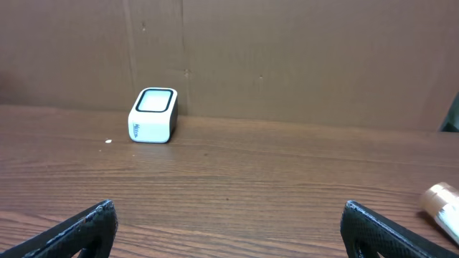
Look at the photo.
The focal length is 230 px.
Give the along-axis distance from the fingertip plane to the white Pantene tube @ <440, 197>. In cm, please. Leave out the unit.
17
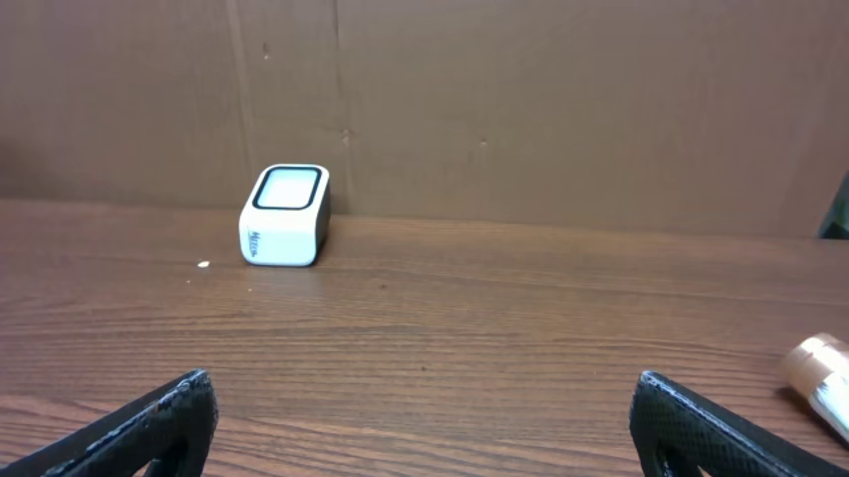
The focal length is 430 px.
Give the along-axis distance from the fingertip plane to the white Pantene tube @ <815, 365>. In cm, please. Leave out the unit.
17
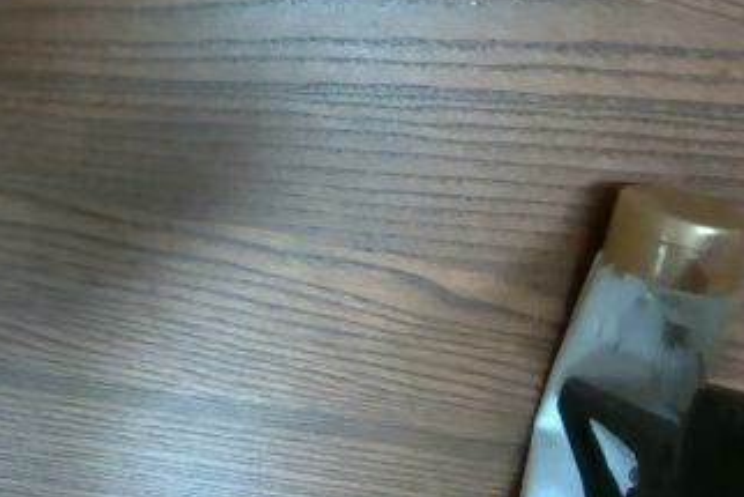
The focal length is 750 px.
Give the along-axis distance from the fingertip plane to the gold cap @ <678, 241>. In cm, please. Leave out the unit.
17
